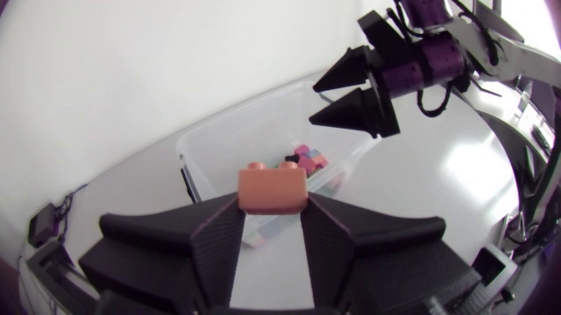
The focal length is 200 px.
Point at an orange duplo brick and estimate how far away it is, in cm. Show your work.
Location: (272, 187)
Edge pixels: (238, 188), (306, 188)
Apparent span = 306 - 238 = 68 px
Physical span ≈ 3.2 cm
Depth = focal length · physical span / apparent span = 200 · 3.2 / 68 = 9.4 cm
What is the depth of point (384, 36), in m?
0.168
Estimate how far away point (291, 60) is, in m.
0.699
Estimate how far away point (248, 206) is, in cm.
9.0
